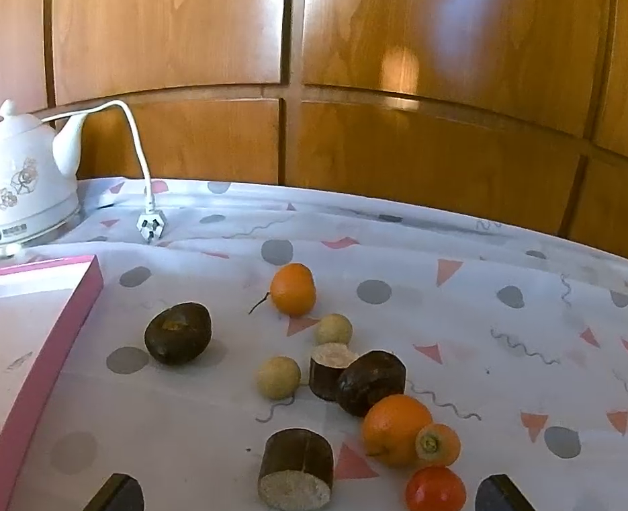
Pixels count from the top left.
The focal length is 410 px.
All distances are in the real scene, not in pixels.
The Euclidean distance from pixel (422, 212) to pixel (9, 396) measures 47.7 centimetres.
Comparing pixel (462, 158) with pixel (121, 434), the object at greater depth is pixel (462, 158).
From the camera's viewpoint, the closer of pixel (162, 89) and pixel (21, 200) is pixel (21, 200).
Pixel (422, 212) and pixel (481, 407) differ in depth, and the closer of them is pixel (481, 407).
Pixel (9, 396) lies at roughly 21.4 centimetres from the camera.
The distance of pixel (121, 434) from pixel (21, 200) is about 37.2 centimetres.
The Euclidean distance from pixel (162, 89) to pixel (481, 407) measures 53.6 centimetres.
